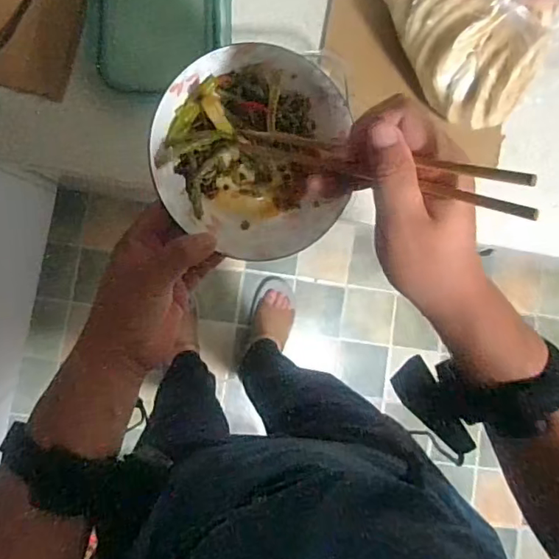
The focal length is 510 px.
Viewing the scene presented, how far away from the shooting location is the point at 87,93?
0.562m

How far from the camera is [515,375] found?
1.140ft

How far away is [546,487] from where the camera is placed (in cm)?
40.1

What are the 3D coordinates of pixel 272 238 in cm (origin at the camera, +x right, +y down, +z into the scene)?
(-0.8, -3.7, 43.4)

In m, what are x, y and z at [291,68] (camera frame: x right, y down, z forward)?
(0.010, -0.182, 0.415)

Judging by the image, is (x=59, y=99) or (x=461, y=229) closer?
(x=461, y=229)

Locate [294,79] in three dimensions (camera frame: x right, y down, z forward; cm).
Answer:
(1.2, -17.4, 41.9)

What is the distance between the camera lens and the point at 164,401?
3.800 feet

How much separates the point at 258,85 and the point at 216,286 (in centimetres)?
103.7

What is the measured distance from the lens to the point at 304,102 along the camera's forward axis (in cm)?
42.4

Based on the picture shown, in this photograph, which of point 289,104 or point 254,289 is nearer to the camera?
point 289,104

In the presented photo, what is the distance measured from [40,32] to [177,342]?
94.0 centimetres

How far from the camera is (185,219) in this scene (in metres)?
0.401

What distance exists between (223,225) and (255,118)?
0.097 m

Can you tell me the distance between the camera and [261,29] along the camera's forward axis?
23.52 inches

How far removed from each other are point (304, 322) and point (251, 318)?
18.7cm

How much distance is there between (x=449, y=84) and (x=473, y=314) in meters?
0.350

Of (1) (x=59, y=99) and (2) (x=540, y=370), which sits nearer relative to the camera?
(2) (x=540, y=370)

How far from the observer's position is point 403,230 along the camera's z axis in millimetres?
304

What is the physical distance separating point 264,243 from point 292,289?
3.387 feet

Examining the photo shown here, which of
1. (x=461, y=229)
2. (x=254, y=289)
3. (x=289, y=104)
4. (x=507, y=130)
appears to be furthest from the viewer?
(x=254, y=289)

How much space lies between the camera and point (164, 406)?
3.727ft

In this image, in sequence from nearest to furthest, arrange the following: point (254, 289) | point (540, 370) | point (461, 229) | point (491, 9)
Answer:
1. point (461, 229)
2. point (540, 370)
3. point (491, 9)
4. point (254, 289)
